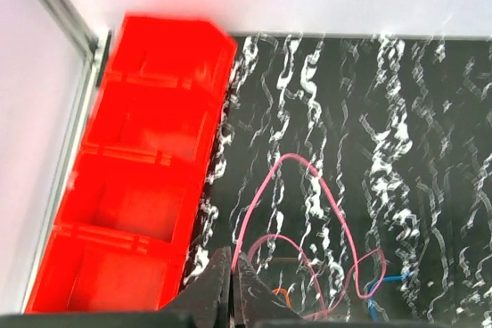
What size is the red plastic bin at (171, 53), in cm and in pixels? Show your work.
True size ~ 18.2 cm
Edges: (118, 39), (231, 64)
Size in the image = sqrt((231 - 118)**2 + (64 - 39)**2) = 116 px
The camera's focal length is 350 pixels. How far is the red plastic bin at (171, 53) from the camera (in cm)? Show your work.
Distance from the camera = focal length * true size / size in the image = 350 * 18.2 / 116 = 54.9 cm
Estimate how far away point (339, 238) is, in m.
0.506
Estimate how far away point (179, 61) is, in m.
0.610
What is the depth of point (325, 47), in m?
0.592
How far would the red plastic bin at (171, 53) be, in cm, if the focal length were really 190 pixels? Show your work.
Distance from the camera = focal length * true size / size in the image = 190 * 18.2 / 116 = 29.8 cm
